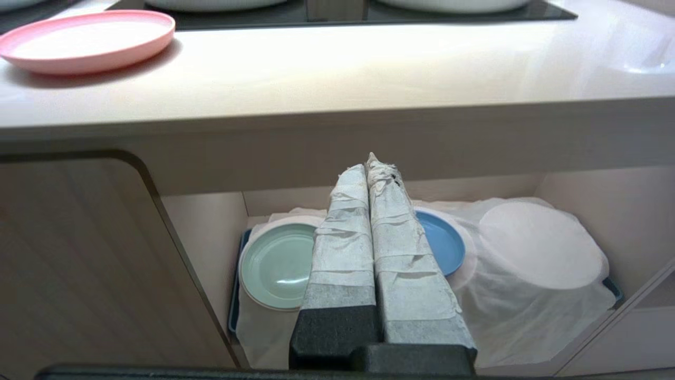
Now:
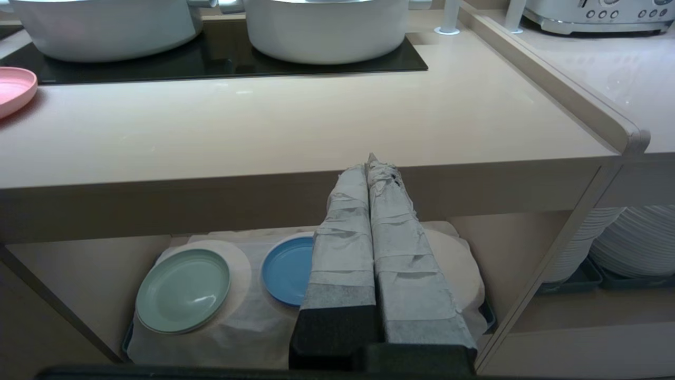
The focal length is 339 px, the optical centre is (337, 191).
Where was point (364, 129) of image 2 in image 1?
[563, 65]
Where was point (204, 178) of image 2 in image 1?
[427, 105]
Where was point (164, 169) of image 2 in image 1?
[374, 97]
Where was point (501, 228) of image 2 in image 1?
[634, 195]
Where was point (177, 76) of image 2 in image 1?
[310, 21]
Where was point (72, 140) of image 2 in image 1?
[241, 72]
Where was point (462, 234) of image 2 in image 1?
[562, 209]
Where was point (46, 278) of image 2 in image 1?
[184, 239]
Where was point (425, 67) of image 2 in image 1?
[572, 16]
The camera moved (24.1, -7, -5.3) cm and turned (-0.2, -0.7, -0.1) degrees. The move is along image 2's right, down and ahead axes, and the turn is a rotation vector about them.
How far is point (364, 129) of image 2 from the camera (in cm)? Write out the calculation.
Match in image 1: (563, 65)
Lens distortion: small
With the camera's turn undone = (563, 65) rotated by (0.2, 0.7, 0.1) degrees = (570, 63)
Parallax in x = 570 - 364 = 206 px
Pixels from centre = 570 - 337 = 233 px
Depth = (focal length * move right - pixels from centre * move ahead) / parallax = (339 * 24.1 - 233 * (-5.3)) / 206 = (8169.9 - (-1234.9)) / 206 = 9404.8 / 206 = 45.7 cm
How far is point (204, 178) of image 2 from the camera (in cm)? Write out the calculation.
Match in image 1: (427, 105)
Lens distortion: small
With the camera's turn undone = (427, 105) rotated by (0.2, 0.7, 0.1) degrees = (432, 104)
Parallax in x = 432 - 204 = 228 px
Pixels from centre = 432 - 337 = 95 px
Depth = (focal length * move right - pixels from centre * move ahead) / parallax = (339 * 24.1 - 95 * (-5.3)) / 228 = (8169.9 - (-503.5)) / 228 = 8673.4 / 228 = 38.0 cm
